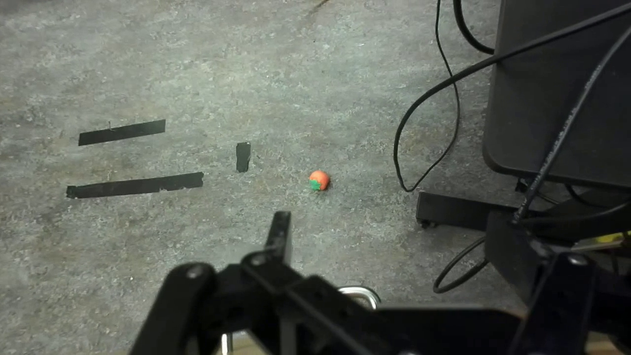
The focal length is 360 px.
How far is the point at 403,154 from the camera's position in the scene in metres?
1.007

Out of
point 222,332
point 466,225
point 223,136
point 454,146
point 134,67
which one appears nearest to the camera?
point 222,332

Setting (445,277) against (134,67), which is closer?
(445,277)

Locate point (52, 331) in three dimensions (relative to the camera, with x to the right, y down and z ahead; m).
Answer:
(-0.790, 0.460, 1.085)

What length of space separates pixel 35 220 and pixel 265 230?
803 millimetres

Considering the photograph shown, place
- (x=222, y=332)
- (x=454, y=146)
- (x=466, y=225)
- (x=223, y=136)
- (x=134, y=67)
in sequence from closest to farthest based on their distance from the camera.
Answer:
(x=222, y=332)
(x=466, y=225)
(x=454, y=146)
(x=223, y=136)
(x=134, y=67)

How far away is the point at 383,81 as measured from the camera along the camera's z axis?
3.557 ft

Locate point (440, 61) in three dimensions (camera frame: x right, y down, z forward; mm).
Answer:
(361, -339, 1057)

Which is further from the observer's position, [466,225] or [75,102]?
[75,102]

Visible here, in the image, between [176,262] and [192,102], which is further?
[192,102]

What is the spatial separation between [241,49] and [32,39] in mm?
885

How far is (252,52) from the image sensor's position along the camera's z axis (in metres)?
1.195

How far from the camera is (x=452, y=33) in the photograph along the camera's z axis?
1.070 m

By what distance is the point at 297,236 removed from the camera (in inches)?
39.24

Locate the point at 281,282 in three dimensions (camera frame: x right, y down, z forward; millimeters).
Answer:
(-10, 30, 102)

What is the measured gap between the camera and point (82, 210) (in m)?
1.165

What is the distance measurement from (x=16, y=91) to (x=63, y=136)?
12.39 inches

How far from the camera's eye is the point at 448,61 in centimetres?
104.9

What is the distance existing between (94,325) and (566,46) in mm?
1260

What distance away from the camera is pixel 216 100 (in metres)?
1.163

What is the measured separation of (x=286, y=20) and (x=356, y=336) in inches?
50.12

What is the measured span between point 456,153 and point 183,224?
2.636 ft

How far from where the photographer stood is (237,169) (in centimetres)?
108.4
